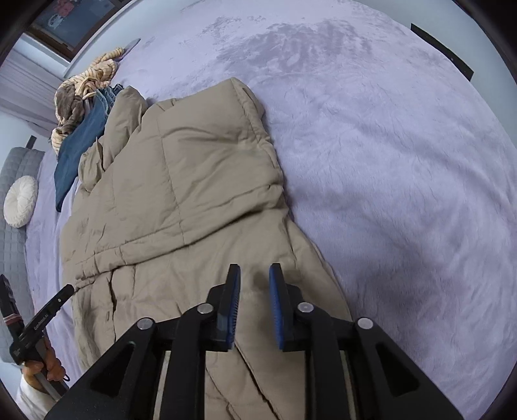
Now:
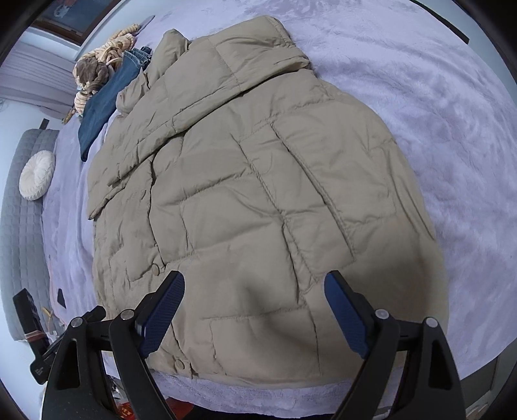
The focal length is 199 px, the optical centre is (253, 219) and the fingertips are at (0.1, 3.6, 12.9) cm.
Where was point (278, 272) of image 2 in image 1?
out of view
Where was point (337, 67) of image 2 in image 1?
[322, 197]
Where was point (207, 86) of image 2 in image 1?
[149, 217]
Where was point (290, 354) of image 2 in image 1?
out of view
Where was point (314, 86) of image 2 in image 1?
[277, 258]
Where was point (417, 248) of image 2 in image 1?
out of view
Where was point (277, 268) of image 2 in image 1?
out of view
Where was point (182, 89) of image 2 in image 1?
[126, 206]
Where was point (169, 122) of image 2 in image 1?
[117, 250]
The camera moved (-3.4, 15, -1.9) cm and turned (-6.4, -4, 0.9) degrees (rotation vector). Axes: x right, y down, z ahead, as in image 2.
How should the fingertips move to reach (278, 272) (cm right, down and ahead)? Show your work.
Same point in image 1: out of view, so can't triangulate
Depth ≈ 15.3 cm
Right of the camera = (x − centre x) × depth / focal length = (278 − 253) × 15.3 / 199 = 1.9 cm
Down from the camera = (y − centre y) × depth / focal length = (272 − 219) × 15.3 / 199 = 4.1 cm
Offset = (right, down, depth) − fingertips = (1.9, 4.1, 15.3) − (0.1, 3.6, 12.9) = (1.8, 0.5, 2.4) cm
Would closing now pinch that exact spot? no
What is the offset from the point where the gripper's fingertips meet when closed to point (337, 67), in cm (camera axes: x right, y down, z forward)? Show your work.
Same point in image 1: (322, 197)
Lens distortion: too large to triangulate
Depth ≈ 17.3 cm
Right of the camera ≈ 10.2 cm
Down from the camera ≈ -18.6 cm
Offset = (right, down, depth) − fingertips = (10.2, -18.6, 17.3) − (0.1, 3.6, 12.9) = (10.1, -22.2, 4.4) cm
Would closing now pinch that exact spot? no
